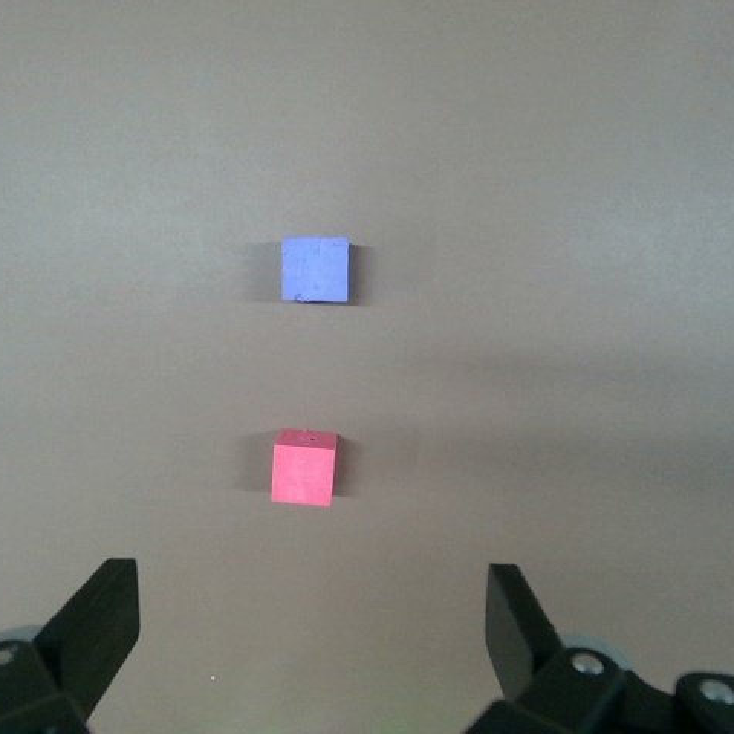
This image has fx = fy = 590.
gripper centering move for the purple-blue block near (312, 260) - 25 mm to the left, 132 mm up
measured depth of the purple-blue block near (312, 260) - 550 mm
approach-axis distance from the gripper tips to the pinkish-red block near (303, 473) - 413 mm
the pinkish-red block near (303, 473) left or right of hand - left
